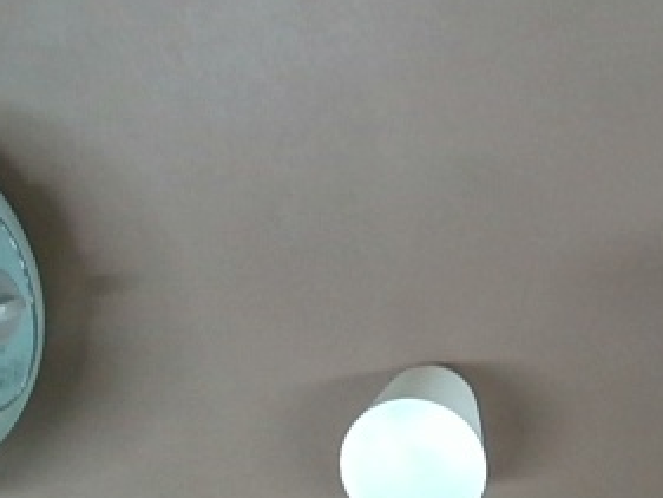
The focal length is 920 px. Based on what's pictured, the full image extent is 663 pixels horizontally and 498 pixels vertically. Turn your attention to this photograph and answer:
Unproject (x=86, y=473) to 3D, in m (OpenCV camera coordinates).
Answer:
(-0.158, 0.146, 0.615)

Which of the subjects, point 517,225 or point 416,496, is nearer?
point 416,496

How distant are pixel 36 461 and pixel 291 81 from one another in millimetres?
303

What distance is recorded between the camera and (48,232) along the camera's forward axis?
23.00 inches

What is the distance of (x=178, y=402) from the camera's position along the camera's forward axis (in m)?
0.590

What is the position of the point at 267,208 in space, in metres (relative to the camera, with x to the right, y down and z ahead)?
(-0.036, -0.024, 0.551)

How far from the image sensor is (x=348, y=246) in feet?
1.787

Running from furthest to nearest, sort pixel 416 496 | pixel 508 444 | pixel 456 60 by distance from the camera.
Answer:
pixel 508 444 → pixel 456 60 → pixel 416 496

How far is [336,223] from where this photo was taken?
1.782 feet

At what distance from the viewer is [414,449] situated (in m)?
0.465

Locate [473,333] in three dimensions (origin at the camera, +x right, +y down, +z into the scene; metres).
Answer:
(0.085, 0.050, 0.539)

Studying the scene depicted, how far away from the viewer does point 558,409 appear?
538mm

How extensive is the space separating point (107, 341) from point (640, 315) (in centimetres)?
32.8

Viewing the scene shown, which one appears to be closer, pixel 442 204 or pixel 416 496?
pixel 416 496

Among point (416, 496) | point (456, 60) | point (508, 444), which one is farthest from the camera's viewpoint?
point (508, 444)

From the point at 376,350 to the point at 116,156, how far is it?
194mm

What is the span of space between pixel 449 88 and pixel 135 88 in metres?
0.185

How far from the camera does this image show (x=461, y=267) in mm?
532

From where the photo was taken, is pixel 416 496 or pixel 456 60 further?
pixel 456 60

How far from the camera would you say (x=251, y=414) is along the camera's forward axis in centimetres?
58.1

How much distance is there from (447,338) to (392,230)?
73mm

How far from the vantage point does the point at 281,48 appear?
20.80 inches

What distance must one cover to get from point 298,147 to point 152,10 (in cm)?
11.5
